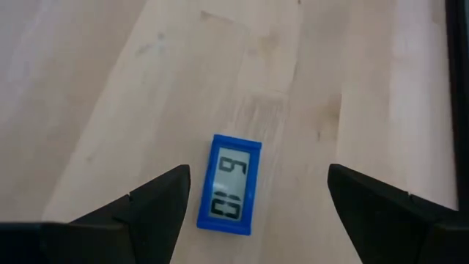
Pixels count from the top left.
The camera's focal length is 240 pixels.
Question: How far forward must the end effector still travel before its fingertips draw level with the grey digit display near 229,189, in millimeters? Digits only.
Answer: 41

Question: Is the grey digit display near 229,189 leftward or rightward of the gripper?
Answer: left

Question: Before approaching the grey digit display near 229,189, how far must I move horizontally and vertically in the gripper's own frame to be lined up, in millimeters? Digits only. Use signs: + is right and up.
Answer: [-15, -37]

